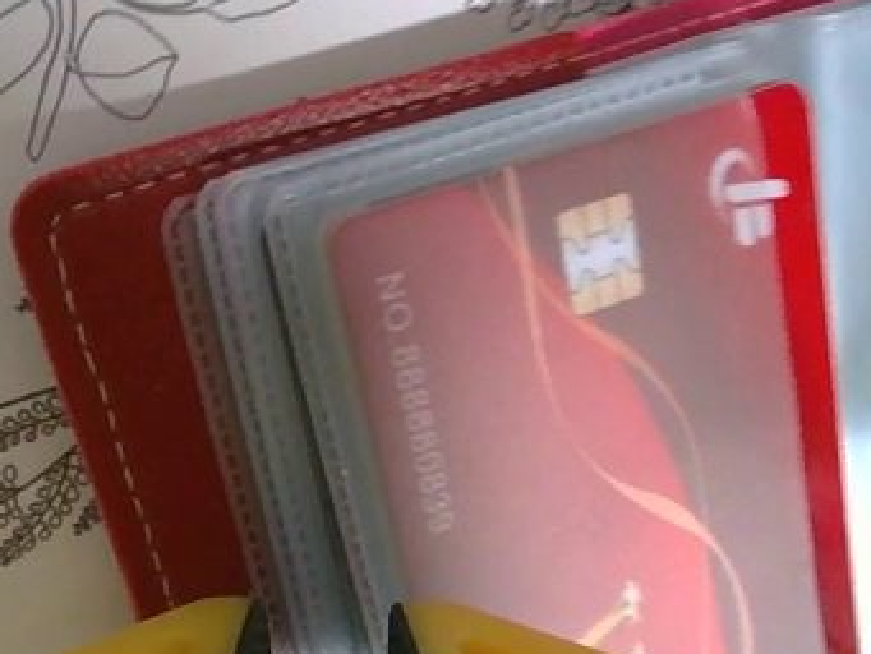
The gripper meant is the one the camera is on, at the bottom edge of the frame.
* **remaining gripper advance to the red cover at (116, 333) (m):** 0.01
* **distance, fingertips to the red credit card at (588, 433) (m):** 0.03
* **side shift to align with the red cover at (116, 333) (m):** 0.02 to the left
